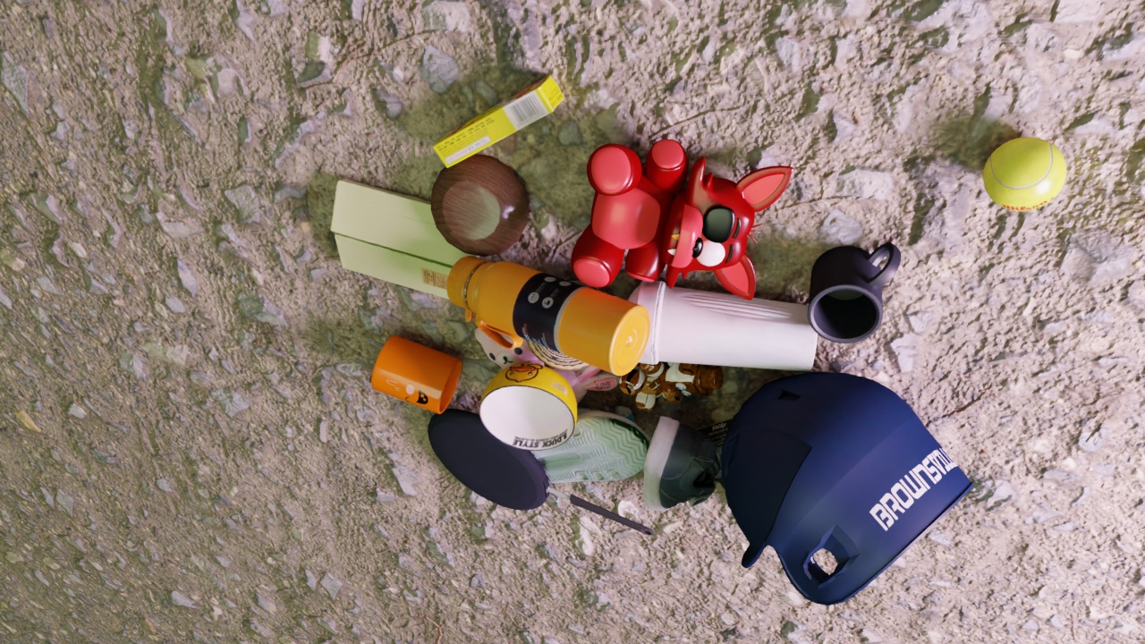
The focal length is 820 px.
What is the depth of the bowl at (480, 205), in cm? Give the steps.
Edges: (480, 154), (480, 255)
Actual size parallel to the image plane ≈ 11.4 cm
Size in pixels = 255 − 154 = 101 px
Distance = focal length × actual size ÷ size in pixels = 820 × 11.4 ÷ 101 = 92.6 cm
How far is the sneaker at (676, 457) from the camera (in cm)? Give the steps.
Edges: (664, 416), (664, 509)
Actual size parallel to the image plane ≈ 11.4 cm
Size in pixels = 509 − 416 = 93 px
Distance = focal length × actual size ÷ size in pixels = 820 × 11.4 ÷ 93 = 100.5 cm
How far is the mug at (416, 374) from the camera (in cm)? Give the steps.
Edges: (376, 358), (456, 388)
Actual size parallel to the image plane ≈ 11.5 cm
Size in pixels = √((456 − 376)² + (388 − 358)²) = 85 px
Distance = focal length × actual size ÷ size in pixels = 820 × 11.5 ÷ 85 = 110.9 cm
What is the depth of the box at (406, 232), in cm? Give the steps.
Edges: (331, 215), (466, 255)
Actual size parallel to the image plane ≈ 17.0 cm
Size in pixels = √((466 − 331)² + (255 − 215)²) = 141 px
Distance = focal length × actual size ÷ size in pixels = 820 × 17.0 ÷ 141 = 98.9 cm
